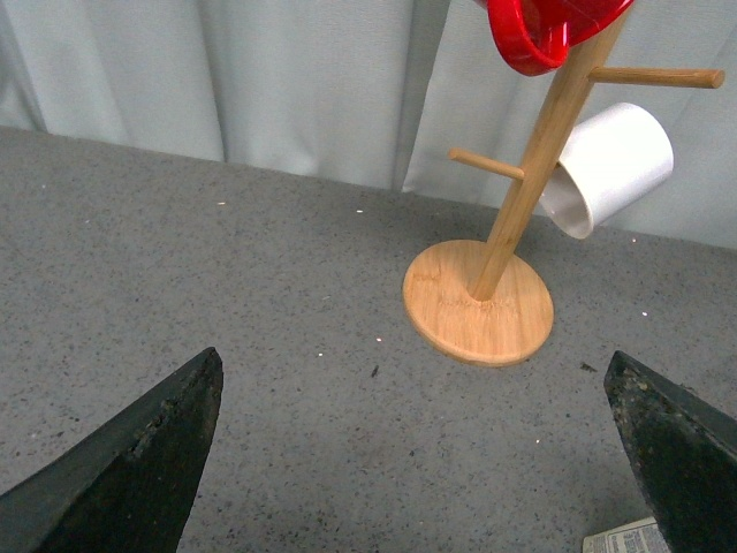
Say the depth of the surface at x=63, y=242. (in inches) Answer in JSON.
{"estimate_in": 15.7}
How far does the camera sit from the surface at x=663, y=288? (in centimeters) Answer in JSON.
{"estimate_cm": 44.0}
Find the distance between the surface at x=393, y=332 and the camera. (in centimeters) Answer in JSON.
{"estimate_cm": 37.1}
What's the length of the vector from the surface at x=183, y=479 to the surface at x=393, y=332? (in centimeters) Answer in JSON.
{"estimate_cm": 29.2}
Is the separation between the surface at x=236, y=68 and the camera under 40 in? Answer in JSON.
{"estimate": true}
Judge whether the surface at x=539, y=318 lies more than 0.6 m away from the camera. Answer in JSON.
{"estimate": false}
